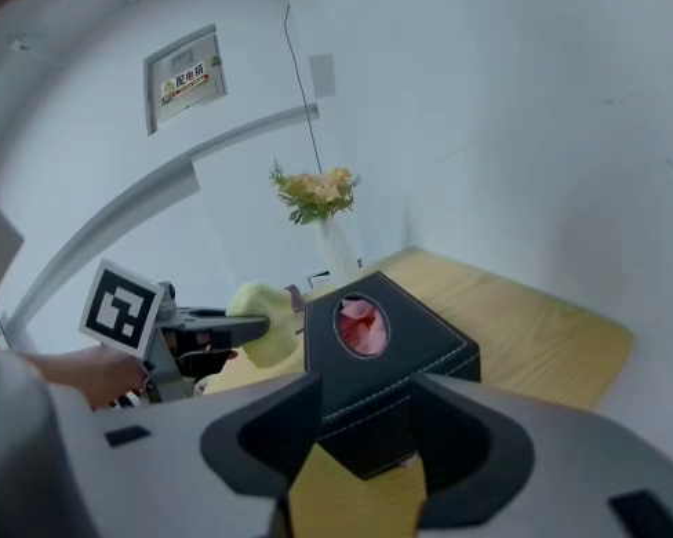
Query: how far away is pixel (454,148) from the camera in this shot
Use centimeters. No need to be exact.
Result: Approximately 31 cm.
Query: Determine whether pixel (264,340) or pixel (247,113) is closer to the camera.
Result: Pixel (264,340), it seems.
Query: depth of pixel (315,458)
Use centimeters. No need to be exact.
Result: Roughly 17 cm from the viewpoint.
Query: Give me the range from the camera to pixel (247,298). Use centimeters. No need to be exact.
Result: Approximately 25 cm.
